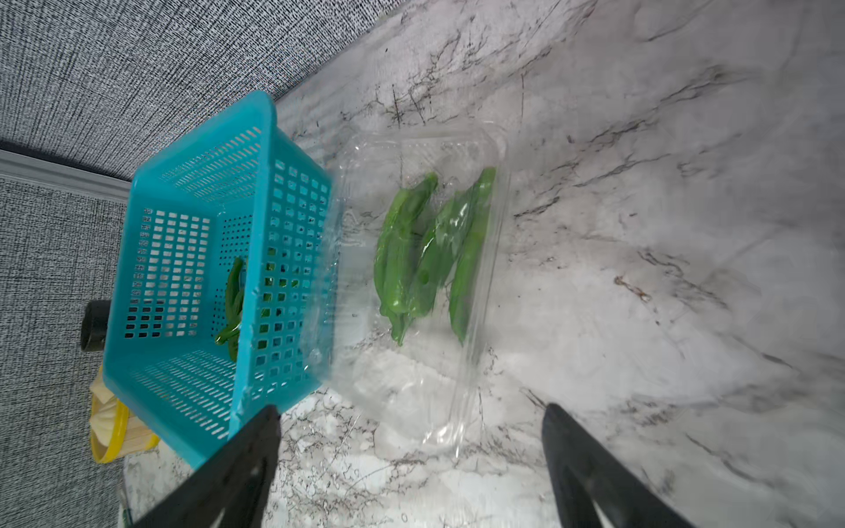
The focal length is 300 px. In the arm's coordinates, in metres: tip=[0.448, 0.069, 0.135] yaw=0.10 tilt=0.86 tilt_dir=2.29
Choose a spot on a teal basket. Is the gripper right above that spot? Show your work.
Teal basket: pixel (183, 365)
Going straight down, the gripper lands at: (516, 372)
Gap right in the picture ≈ -0.384 m
Gap up in the picture ≈ -0.021 m (measured in the arm's xy plane; from this camera angle, the point appears above the landing spot)
Picture right, in the arm's axes = (cos(yaw), sin(yaw)) = (cos(0.10), sin(0.10)) = (0.995, 0.100)
Picture up, in the arm's axes = (-sin(yaw), cos(yaw)) = (-0.100, 0.995)
Move = gap right · picture right + gap up · picture up = -0.384 · (0.995, 0.100) + (-0.021) · (-0.100, 0.995) = (-0.380, -0.059) m
Goal = tip + move = (0.448, 0.069) + (-0.380, -0.059) = (0.068, 0.010) m
Distance to move = √((-0.380)² + (-0.059)²) = 0.385 m
Lined up (within 0.02 m)? 0.385 ≥ 0.02, so no
